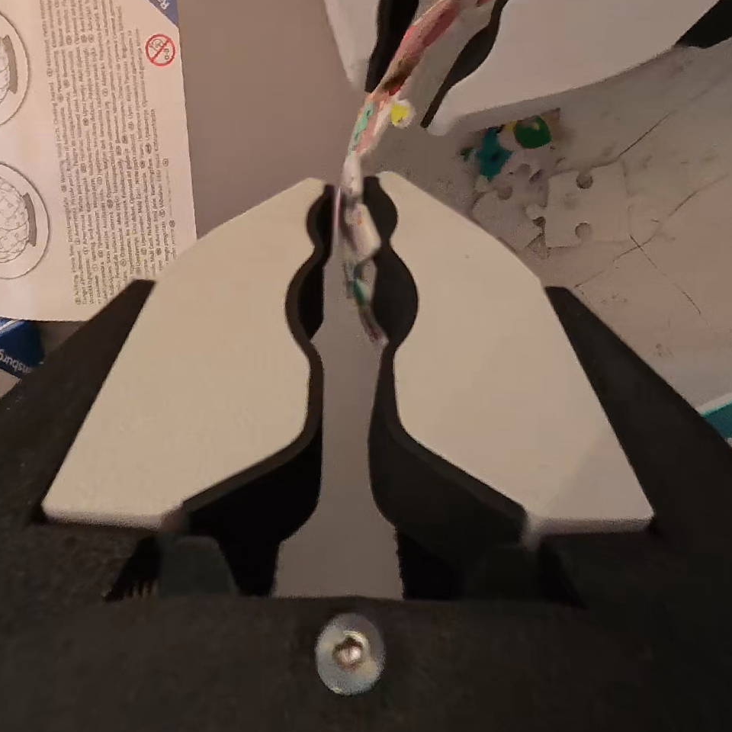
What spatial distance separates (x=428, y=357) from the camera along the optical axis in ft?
0.276

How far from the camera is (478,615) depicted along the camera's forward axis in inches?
2.30

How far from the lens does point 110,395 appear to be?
0.257 ft

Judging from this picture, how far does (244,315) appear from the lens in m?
0.089

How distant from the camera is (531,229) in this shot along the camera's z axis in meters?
0.182

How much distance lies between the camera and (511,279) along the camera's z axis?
9.6 centimetres

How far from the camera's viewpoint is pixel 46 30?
215 millimetres

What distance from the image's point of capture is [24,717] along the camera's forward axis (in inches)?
2.07
